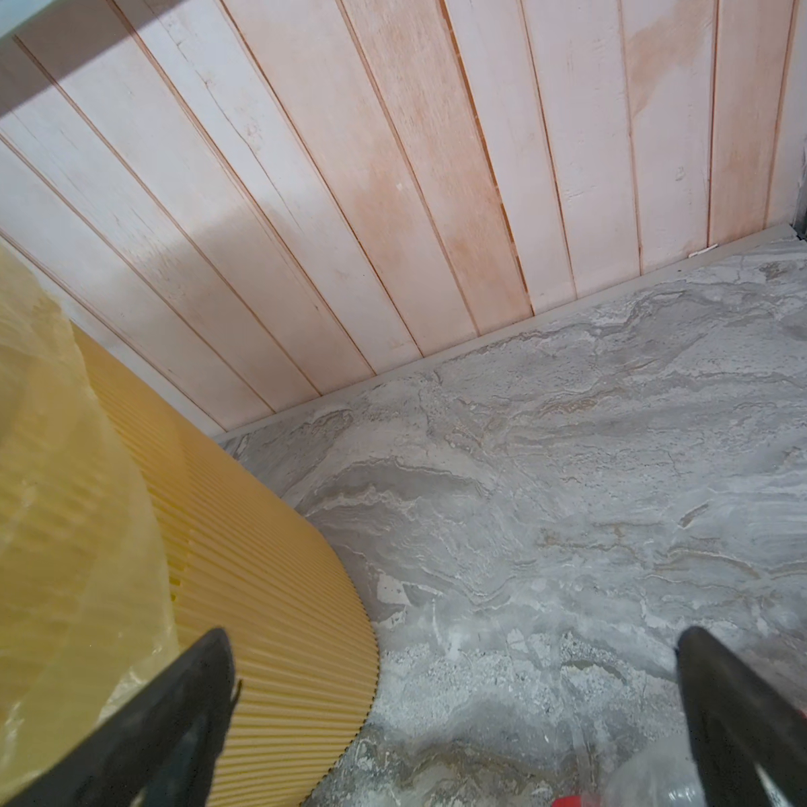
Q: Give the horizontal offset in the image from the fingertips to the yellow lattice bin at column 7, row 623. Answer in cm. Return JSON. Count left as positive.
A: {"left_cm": 13.2}
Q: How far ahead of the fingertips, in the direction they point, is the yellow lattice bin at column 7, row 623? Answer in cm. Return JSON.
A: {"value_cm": 2.6}
